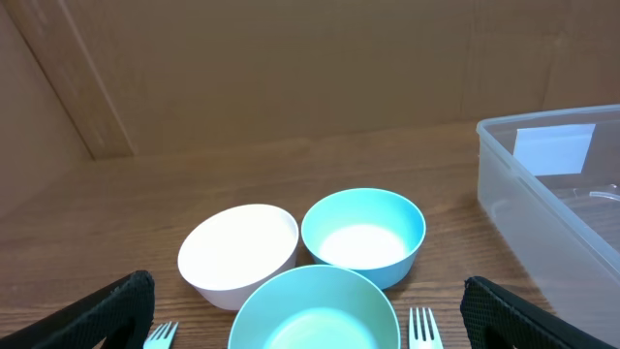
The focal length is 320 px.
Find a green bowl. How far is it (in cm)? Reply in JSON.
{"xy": [320, 308], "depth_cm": 27.4}
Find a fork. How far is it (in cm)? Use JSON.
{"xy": [162, 333], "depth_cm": 27.6}
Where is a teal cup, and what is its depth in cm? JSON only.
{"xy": [364, 224], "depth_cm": 37.2}
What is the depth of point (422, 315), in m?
0.265
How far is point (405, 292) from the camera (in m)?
0.288
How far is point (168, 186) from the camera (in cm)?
53.0
